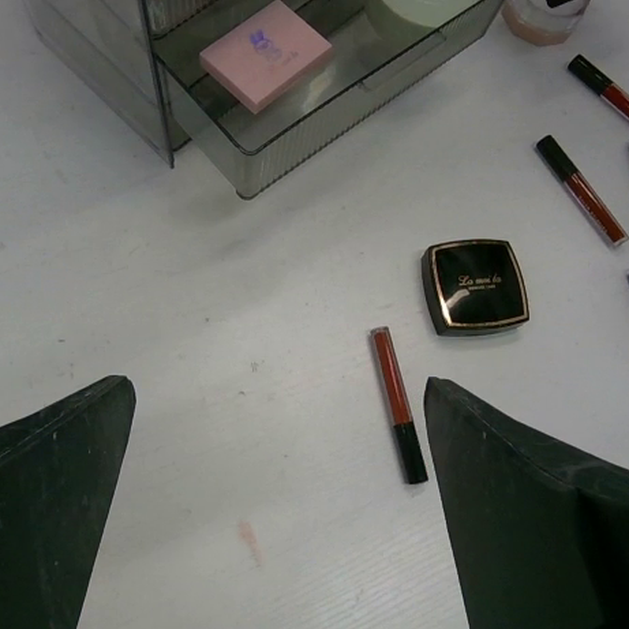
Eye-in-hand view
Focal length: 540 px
(1) To reach the black compact in this image, which way should the pink palette go vertically?
Solution: Down.
(2) Looking at the picture, is the black compact to the right or to the left of the fingertips?
Solution: Right.
(3) In this wrist-camera shot, is the black compact to the right or the left of the pink palette?
Solution: Right.
